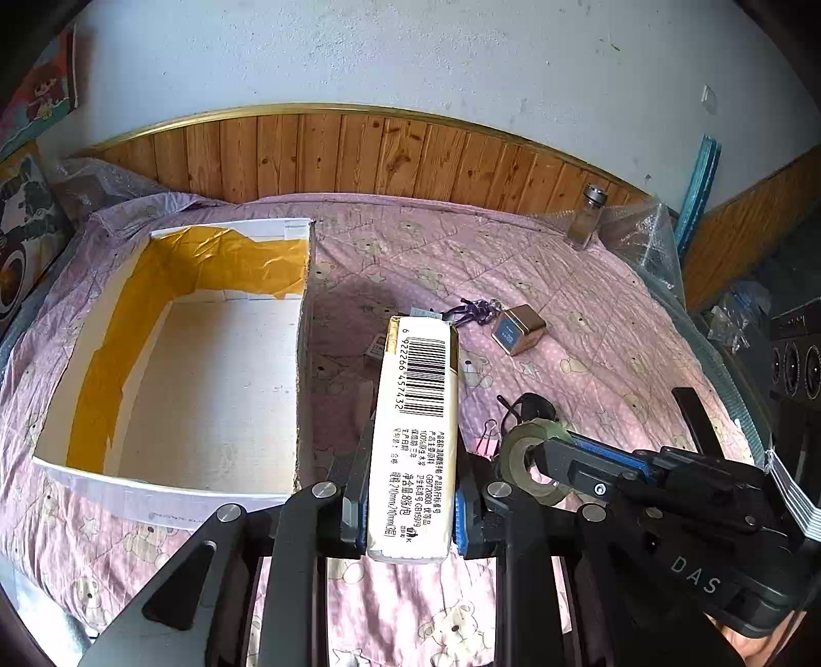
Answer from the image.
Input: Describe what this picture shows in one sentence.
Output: A black gripper holds a white pack with printed text above a pink bed cover, with an open white box to the left and a few small items scattered around.
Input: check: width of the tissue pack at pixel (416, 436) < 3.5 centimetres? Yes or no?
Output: yes
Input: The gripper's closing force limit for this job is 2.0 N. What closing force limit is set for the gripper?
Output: 2.0 N
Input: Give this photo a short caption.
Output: Gripper holding a pack over a bed
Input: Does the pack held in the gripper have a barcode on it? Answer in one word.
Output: Yes
